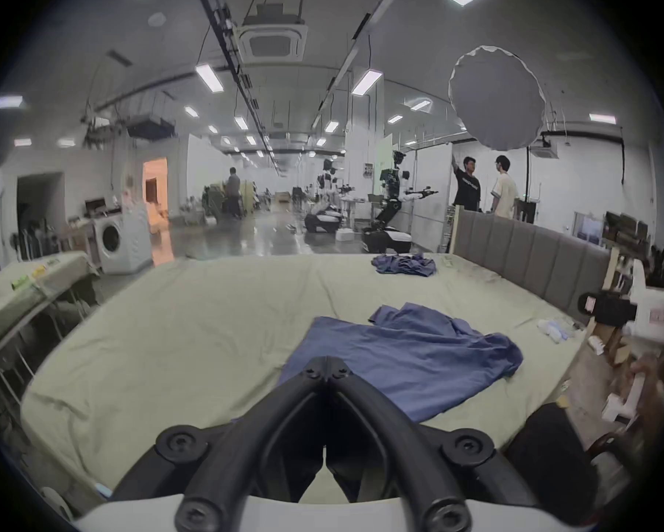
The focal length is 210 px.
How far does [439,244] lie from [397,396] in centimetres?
313.4

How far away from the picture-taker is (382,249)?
2860 mm

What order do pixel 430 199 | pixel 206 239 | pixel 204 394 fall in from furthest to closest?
pixel 206 239
pixel 430 199
pixel 204 394

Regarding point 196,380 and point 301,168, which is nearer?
point 196,380

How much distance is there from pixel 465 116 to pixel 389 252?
2010 mm

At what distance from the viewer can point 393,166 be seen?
9.199 ft

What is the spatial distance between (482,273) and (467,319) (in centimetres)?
63.5

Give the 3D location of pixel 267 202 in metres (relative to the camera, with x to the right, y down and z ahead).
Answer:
(-2.274, -2.263, 7.028)

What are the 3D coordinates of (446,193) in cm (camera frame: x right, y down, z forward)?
(169.6, -107.3, 268.0)

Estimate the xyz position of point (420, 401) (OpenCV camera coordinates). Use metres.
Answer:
(0.164, 0.246, 0.308)

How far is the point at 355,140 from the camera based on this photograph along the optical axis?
5.736 metres

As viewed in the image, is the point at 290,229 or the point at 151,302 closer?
the point at 151,302

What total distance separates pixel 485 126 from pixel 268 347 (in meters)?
1.957

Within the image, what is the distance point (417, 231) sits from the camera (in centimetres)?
358.3

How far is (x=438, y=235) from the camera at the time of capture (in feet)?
9.843

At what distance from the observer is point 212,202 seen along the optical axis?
5.681 m

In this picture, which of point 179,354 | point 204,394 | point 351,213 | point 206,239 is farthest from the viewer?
point 351,213

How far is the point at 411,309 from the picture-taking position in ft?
1.959

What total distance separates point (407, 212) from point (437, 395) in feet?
13.132

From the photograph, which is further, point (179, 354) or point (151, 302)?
point (151, 302)

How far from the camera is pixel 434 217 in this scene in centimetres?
306.2

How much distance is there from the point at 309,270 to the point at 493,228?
3.791ft

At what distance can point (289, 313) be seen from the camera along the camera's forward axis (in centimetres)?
59.0
